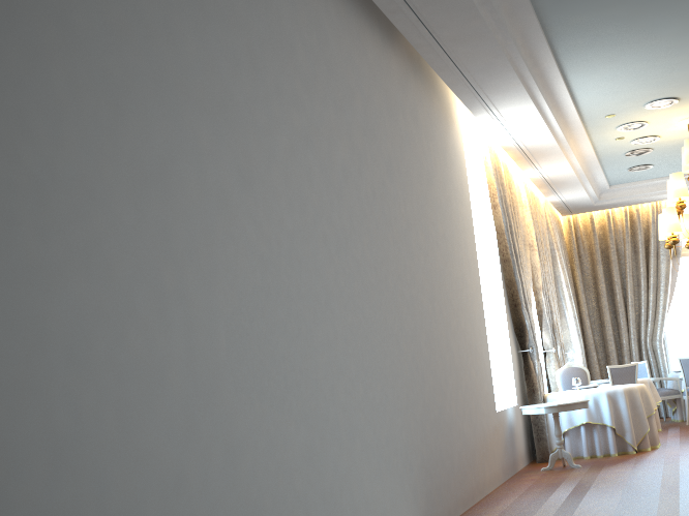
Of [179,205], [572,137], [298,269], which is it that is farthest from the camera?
[572,137]

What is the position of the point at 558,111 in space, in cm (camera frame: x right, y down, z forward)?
(258, -177, 1097)

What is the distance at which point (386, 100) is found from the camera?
7678 mm

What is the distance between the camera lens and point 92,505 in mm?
3271

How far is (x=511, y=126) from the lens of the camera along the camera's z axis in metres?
10.8

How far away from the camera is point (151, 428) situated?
3689 mm

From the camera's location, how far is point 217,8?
16.0 ft

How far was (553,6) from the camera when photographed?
8.00 metres

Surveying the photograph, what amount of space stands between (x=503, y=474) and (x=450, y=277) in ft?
8.23

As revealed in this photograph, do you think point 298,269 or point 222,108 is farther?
point 298,269

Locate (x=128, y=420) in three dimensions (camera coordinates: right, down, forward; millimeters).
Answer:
(-821, 621, 3555)

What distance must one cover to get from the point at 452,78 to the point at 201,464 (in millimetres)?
5762

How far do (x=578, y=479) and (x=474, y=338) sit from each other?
1.83m

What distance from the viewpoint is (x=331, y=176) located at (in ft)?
20.1

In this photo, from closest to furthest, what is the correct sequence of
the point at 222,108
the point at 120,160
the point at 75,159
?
1. the point at 75,159
2. the point at 120,160
3. the point at 222,108

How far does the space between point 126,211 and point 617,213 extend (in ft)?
49.6

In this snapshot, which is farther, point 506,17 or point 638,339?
point 638,339

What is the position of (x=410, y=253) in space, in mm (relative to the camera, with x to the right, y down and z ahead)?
(552, -34, 7671)

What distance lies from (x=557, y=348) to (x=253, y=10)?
1009 centimetres

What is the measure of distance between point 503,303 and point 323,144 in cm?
604

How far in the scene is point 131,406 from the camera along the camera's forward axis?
3589mm

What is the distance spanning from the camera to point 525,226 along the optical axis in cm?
1319

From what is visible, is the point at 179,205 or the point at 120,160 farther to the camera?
the point at 179,205
